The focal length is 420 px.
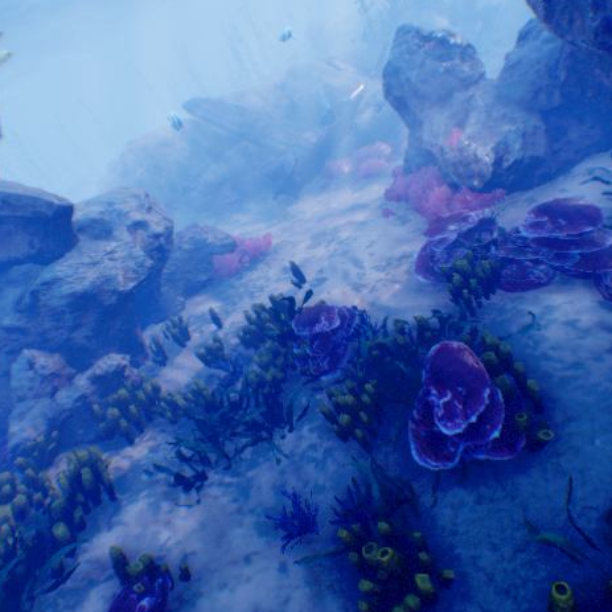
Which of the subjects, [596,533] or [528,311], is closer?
[596,533]

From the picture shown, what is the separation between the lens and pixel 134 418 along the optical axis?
7755 mm

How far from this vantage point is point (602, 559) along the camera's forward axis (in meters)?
3.92

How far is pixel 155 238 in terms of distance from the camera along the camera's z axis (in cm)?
1002

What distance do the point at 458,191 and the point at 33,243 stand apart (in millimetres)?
8927

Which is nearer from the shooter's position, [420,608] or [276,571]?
[420,608]

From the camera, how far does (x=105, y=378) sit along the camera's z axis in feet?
26.2

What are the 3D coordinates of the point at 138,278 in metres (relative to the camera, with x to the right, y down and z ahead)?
(-3.55, -0.63, 9.04)

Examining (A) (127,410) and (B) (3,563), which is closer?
(B) (3,563)

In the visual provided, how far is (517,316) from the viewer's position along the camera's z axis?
6.36 m

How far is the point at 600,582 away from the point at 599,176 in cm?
717

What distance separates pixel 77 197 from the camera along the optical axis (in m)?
41.2

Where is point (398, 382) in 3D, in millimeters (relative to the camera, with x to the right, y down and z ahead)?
(1407, 1125, 6479)

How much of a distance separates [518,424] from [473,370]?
712 mm

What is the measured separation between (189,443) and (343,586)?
2991 mm

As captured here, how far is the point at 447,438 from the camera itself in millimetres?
5144

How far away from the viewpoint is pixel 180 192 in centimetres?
1977

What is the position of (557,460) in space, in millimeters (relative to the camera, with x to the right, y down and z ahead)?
(2721, 1646, 4668)

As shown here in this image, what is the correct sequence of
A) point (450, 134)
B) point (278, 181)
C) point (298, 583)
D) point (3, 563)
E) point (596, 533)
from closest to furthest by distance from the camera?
point (596, 533)
point (298, 583)
point (3, 563)
point (450, 134)
point (278, 181)

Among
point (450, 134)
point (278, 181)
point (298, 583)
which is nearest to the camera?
point (298, 583)

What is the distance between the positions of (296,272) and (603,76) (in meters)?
6.76

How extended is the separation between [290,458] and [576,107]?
29.6ft

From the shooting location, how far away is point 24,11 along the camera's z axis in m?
27.5
